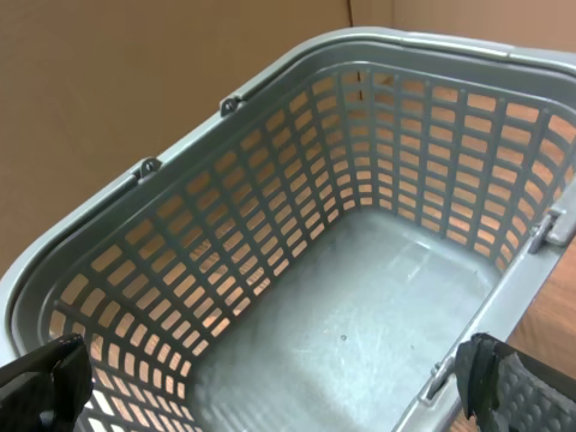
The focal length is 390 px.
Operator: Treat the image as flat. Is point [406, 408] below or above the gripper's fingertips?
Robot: below
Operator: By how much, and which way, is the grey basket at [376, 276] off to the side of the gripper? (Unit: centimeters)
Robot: right 12.5 centimeters
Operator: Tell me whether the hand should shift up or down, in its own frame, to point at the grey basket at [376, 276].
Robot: down
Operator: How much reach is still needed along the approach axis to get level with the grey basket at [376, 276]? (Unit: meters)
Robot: 0.346 meters
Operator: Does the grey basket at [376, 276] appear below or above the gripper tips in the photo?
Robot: above
